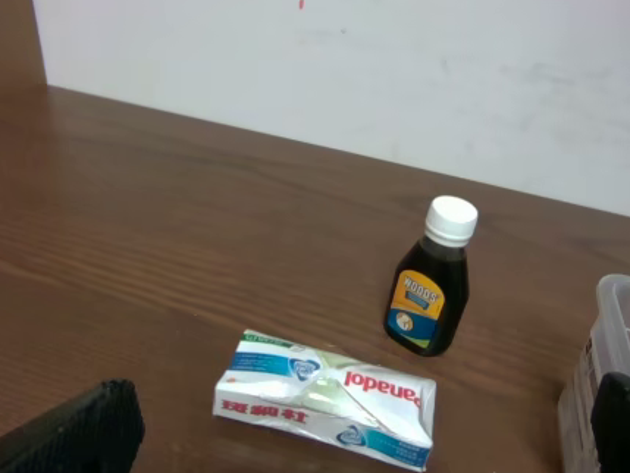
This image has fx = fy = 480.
Of the white Panadol packet seen at (322,398) and point (621,435), the one sitting further away is the white Panadol packet seen at (322,398).
Between the small dark bottle seen at (433,284) and point (107,284), the one lying at greater depth is point (107,284).
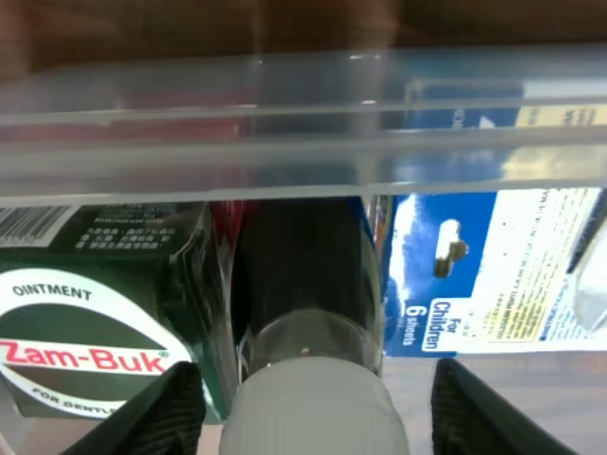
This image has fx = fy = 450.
Of the green box seen at (70,336) and point (578,409), the one sitting further away is point (578,409).
Between point (216,379) and the dark bottle seen at (302,286), the one lying at greater depth is point (216,379).
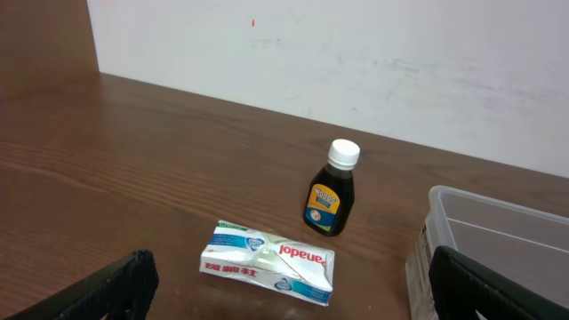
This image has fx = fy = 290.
Of the white cap seen at (344,155) and point (468,13), the one sitting further away is point (468,13).
Between point (426,208) and the white Panadol packet seen at (269,261), the one lying at greater depth is point (426,208).
